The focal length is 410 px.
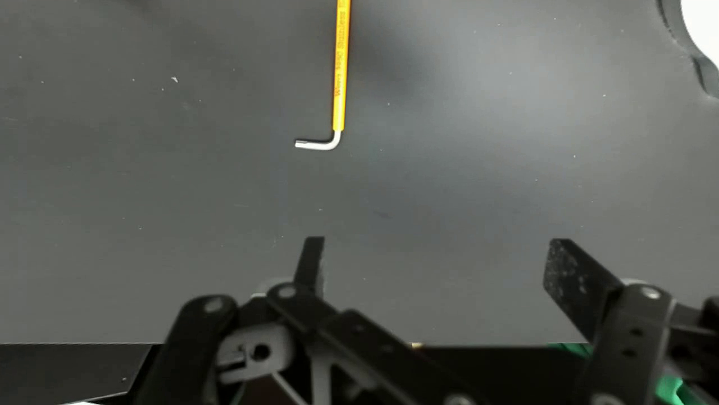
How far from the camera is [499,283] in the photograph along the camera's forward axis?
38.2cm

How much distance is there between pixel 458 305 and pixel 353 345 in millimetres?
330

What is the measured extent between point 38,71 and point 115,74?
0.168 ft

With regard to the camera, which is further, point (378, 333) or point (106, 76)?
point (106, 76)

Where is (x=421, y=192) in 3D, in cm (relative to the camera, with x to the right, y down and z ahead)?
(4.8, -1.0, 33.1)

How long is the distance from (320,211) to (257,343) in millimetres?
230

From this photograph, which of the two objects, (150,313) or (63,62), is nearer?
(63,62)

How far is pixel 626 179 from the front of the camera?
0.327 m

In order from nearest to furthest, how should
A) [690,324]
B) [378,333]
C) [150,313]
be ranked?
[378,333]
[690,324]
[150,313]

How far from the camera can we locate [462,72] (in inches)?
11.13

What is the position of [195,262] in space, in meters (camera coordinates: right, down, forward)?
(-0.148, 0.052, 0.366)

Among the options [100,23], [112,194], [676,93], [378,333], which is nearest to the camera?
[378,333]

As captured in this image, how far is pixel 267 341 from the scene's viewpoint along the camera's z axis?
11.3cm

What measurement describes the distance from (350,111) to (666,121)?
23.2 centimetres

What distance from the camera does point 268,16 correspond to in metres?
0.263

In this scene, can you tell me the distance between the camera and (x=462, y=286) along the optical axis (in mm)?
384

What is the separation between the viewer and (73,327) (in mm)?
407

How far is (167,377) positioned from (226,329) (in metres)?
0.018

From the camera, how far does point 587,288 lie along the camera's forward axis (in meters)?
0.133

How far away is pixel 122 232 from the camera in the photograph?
0.348 metres

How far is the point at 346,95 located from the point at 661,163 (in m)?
0.249

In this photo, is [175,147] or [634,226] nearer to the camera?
[175,147]

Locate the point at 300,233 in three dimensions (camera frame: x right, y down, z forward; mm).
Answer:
(-52, 25, 351)
